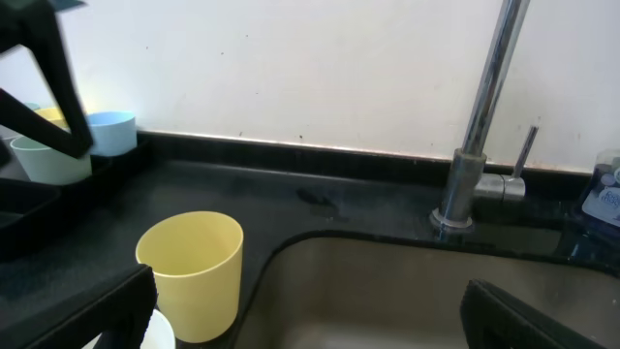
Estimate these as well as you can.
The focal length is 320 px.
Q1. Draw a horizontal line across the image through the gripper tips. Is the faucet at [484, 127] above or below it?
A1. The faucet at [484, 127] appears above the gripper tips in the image.

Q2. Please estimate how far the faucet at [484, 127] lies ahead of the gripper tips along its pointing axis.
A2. The forward offset of the faucet at [484, 127] from the gripper's fingertips along the gripper's pointing direction is 28 cm.

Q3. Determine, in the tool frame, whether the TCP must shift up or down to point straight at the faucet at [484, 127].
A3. To aim directly at the faucet at [484, 127], the end effector must shift, in its own frame, down.

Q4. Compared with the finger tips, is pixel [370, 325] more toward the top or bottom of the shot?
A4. Pixel [370, 325] is nearer the bottom of the shot than the finger tips.

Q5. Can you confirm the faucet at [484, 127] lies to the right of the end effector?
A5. yes

